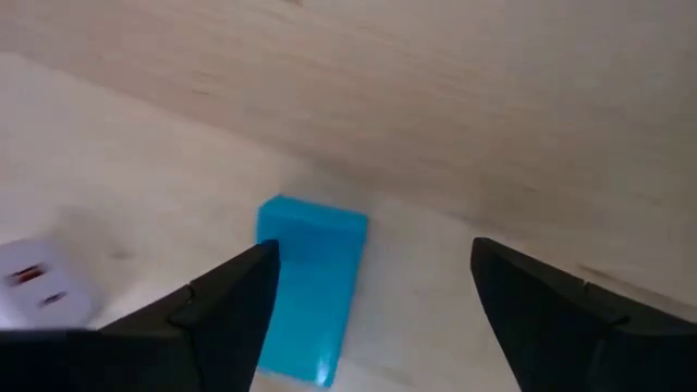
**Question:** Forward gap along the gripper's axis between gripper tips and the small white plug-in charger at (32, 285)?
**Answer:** Approximately 20 millimeters

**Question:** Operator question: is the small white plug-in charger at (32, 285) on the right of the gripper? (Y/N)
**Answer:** N

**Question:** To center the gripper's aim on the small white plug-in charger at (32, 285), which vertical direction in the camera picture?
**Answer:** Down

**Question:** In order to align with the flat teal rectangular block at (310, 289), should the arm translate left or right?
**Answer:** Left

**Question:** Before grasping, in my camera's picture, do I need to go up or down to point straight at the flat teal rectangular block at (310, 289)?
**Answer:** Down

